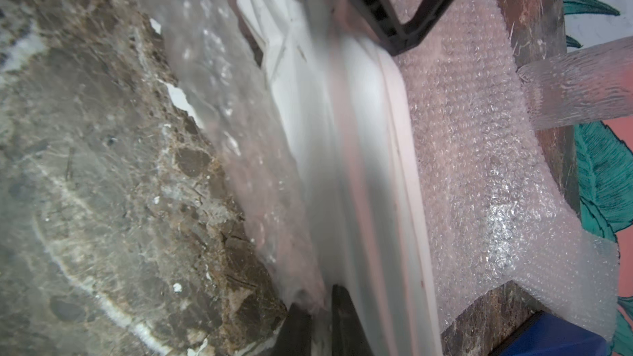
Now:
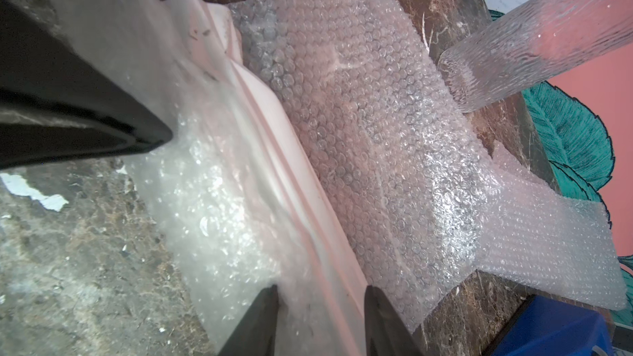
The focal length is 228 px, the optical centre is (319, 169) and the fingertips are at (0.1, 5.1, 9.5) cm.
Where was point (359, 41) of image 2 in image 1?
[461, 39]
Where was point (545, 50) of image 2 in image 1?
out of view
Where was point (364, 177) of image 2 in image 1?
[440, 171]
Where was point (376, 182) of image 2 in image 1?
[447, 178]
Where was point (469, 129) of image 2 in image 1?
[538, 151]
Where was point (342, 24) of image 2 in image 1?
[451, 18]
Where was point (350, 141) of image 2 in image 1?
[436, 133]
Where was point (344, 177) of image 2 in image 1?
[426, 166]
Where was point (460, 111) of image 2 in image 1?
[532, 132]
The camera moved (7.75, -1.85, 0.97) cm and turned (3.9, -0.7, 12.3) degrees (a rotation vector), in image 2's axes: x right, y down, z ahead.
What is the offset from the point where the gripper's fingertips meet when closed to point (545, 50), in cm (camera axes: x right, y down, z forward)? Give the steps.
Match in image 1: out of view, so can't triangulate
Depth by eye ≈ 19.9 cm
Right of the camera ≈ 19.8 cm
Down from the camera ≈ -9.8 cm
Offset = (right, down, depth) - fingertips = (19.8, -9.8, 19.9) - (0.1, 5.1, 9.5) = (19.7, -14.9, 10.4) cm
Between the fingers? no
